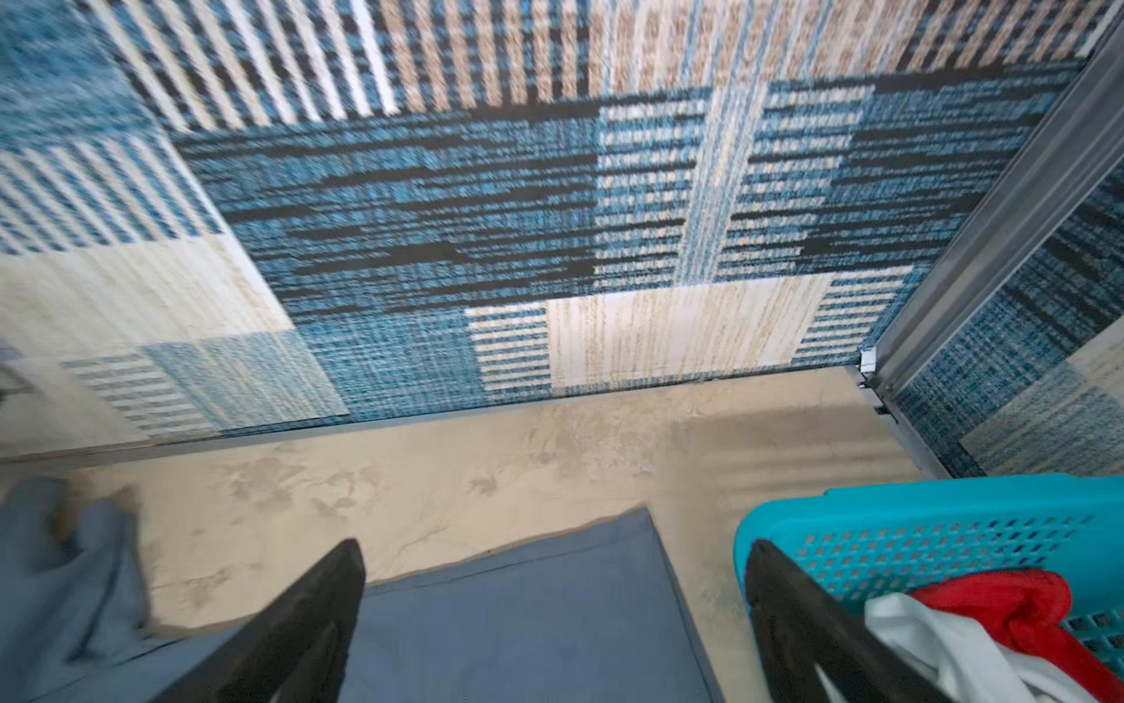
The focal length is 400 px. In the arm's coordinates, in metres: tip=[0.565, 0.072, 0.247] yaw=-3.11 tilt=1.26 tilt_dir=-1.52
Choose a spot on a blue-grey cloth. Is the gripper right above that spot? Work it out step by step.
Blue-grey cloth: at (559, 618)
Going straight down, the gripper lands at: (571, 699)
Offset right in the image ≈ -0.007 m
Offset up in the image ≈ 0.041 m
Image right, in the arm's axes = (cos(yaw), sin(yaw)) = (cos(-3.11), sin(-3.11)) = (-1.000, -0.032)
Image up, in the arm's axes = (-sin(yaw), cos(yaw)) = (0.032, -1.000)
Move = offset right * image right + offset up * image up = -0.007 * (-1.000, -0.032) + 0.041 * (0.032, -1.000) = (0.008, -0.041) m
New position = tip + move = (0.565, 0.072) + (0.008, -0.041) = (0.573, 0.031) m
Length of the move = sqrt(0.008^2 + (-0.041)^2) = 0.042 m
Lined up (within 0.02 m)? 0.042 >= 0.02, so no
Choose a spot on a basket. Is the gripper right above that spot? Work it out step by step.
Basket: at (876, 540)
Going straight down, the gripper lands at: (571, 699)
Offset right in the image ≈ 0.181 m
Offset up in the image ≈ 0.056 m
Image right, in the arm's axes = (cos(yaw), sin(yaw)) = (cos(-3.11), sin(-3.11)) = (-1.000, -0.032)
Image up, in the arm's axes = (-sin(yaw), cos(yaw)) = (0.032, -1.000)
Move = offset right * image right + offset up * image up = 0.181 * (-1.000, -0.032) + 0.056 * (0.032, -1.000) = (-0.179, -0.062) m
New position = tip + move = (0.565, 0.072) + (-0.179, -0.062) = (0.386, 0.010) m
Length of the move = sqrt((-0.179)^2 + (-0.062)^2) = 0.189 m
Lined up (within 0.02 m)? 0.189 >= 0.02, so no
